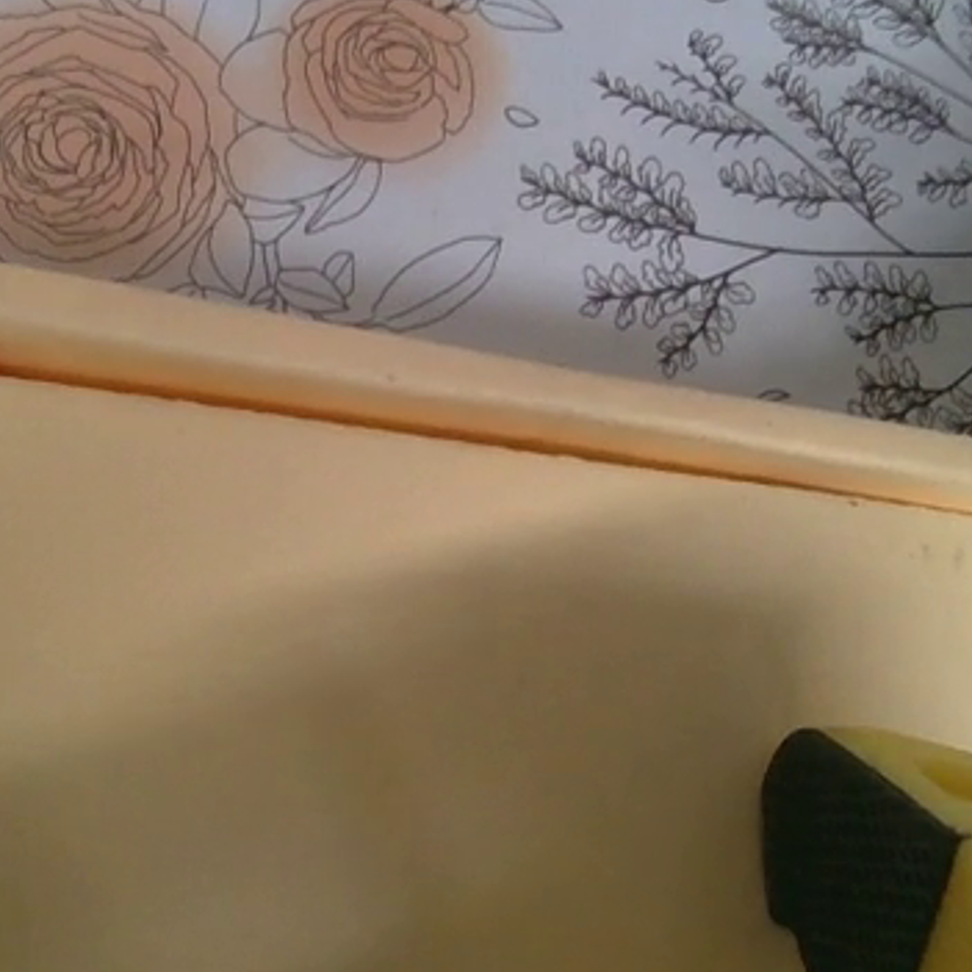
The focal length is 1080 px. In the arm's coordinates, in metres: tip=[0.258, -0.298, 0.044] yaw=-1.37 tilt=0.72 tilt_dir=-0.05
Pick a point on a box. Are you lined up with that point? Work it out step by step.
Box: at (433, 646)
Where the gripper would land if lowered vertically: (351, 792)
Offset right in the picture: about 0.004 m
Offset up in the picture: about 0.013 m
Picture right, in the arm's axes = (cos(yaw), sin(yaw)) = (cos(-1.37), sin(-1.37)) = (0.199, -0.980)
Picture up, in the arm's axes = (-sin(yaw), cos(yaw)) = (0.980, 0.199)
Move = offset right * picture right + offset up * picture up = 0.004 * (0.199, -0.980) + 0.013 * (0.980, 0.199) = (0.014, -0.001) m
Target = tip + move = (0.258, -0.298) + (0.014, -0.001) = (0.272, -0.299) m
Distance to move = sqrt(0.014^2 + (-0.001)^2) = 0.014 m
Lined up (within 0.02 m)? 0.014 < 0.02, so yes
